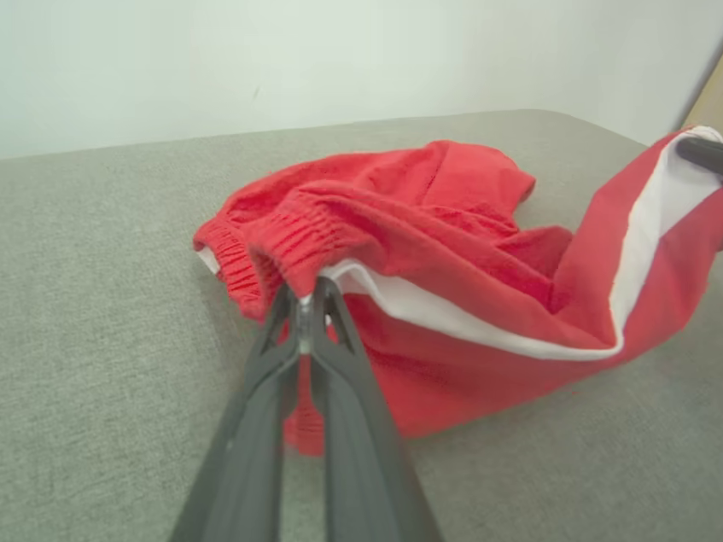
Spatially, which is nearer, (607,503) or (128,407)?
(128,407)

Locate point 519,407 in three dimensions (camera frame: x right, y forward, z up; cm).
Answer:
(7.8, 21.8, -6.9)

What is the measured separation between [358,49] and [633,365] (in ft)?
1.85

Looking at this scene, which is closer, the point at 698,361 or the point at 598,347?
the point at 598,347

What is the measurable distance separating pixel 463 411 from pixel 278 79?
55.4cm

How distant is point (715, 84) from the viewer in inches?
43.71

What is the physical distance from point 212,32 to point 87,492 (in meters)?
0.55

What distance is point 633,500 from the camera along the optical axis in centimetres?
20.5

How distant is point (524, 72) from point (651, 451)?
0.79 meters

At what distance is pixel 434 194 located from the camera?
313 millimetres

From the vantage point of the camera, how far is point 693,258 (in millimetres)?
243

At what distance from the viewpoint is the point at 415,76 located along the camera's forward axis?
71.4 cm

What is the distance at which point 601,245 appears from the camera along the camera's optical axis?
8.78 inches

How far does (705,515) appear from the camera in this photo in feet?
0.69

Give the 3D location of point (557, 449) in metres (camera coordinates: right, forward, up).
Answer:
(0.093, 0.209, -0.086)

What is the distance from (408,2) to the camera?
25.12 inches

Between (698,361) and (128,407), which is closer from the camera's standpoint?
(128,407)

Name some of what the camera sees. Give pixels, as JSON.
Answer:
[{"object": "elastic waistband", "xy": [265, 237]}]
